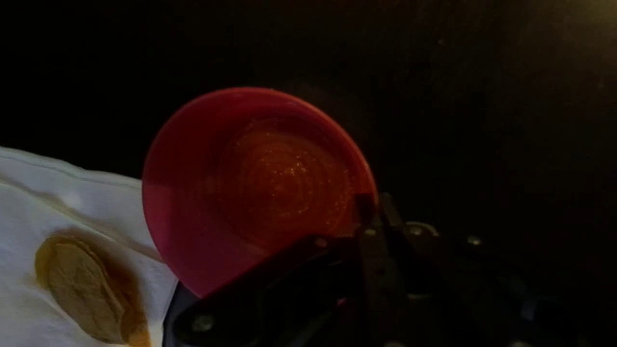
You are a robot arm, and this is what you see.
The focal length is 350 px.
Prompt: how far away is the orange bowl @ [185, 193] from the camera in this shot
In cm, please. Use a full sentence.
Response: The z-distance from the camera to the orange bowl @ [185, 193] is 20.0 centimeters.

Prompt: Ranking the napkin @ [87, 193] and pixel [208, 21] by distance from the camera, which comes out farther? Use a full sentence.
Response: When the napkin @ [87, 193] and pixel [208, 21] are compared by camera distance, the farther is the napkin @ [87, 193].

Prompt: What's the distance to pixel [427, 155] from the camera position? In cm, please. Use a full sentence.
Response: The distance between the camera and pixel [427, 155] comes out to 20.3 centimeters.

